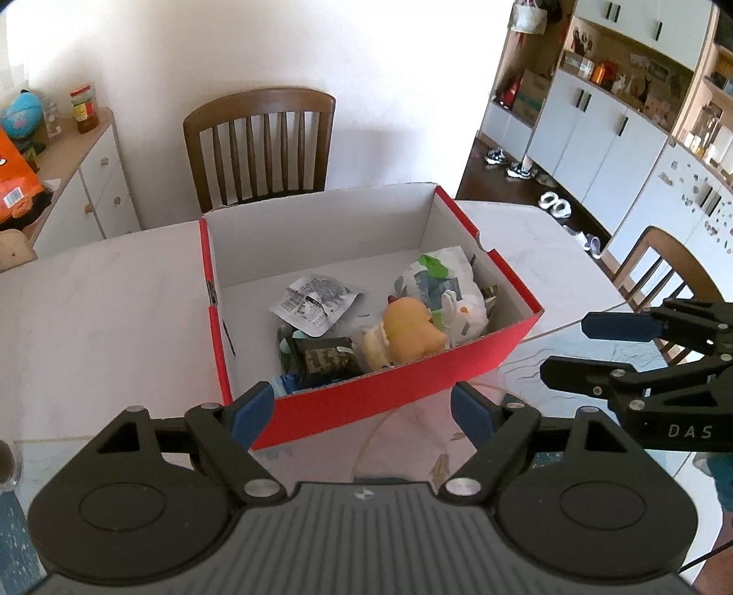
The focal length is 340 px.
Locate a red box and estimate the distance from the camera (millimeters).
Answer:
[389, 393], 272 millimeters

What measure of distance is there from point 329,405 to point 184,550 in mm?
203

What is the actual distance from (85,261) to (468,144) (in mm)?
1322

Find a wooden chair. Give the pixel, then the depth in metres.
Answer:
[261,103], 0.820 metres

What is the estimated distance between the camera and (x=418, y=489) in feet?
0.192

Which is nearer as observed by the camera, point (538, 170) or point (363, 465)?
point (363, 465)

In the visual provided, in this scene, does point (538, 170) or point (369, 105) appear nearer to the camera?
point (369, 105)

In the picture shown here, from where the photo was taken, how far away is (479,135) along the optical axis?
2741 mm

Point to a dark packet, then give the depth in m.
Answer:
(323, 359), 0.284 m

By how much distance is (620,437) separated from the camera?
0.063 m

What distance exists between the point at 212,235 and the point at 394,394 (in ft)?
0.781

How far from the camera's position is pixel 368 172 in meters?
1.210

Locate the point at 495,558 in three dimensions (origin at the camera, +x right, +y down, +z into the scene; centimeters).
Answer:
(2.0, 4.0, 4.0)

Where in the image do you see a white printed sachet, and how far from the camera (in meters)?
[313, 302], 0.344 meters

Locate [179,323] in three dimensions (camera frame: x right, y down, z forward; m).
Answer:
(-0.209, 0.021, 0.349)

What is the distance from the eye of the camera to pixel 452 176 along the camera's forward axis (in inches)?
52.77

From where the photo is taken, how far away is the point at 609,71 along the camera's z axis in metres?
1.504

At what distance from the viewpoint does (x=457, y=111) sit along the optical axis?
3.578 ft

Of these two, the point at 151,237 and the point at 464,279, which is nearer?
the point at 464,279

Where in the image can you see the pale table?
(114, 311)

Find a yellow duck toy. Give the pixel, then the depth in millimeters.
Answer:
[410,332], 277 millimeters

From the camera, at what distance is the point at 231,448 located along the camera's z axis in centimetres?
7.4

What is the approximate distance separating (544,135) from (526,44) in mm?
927
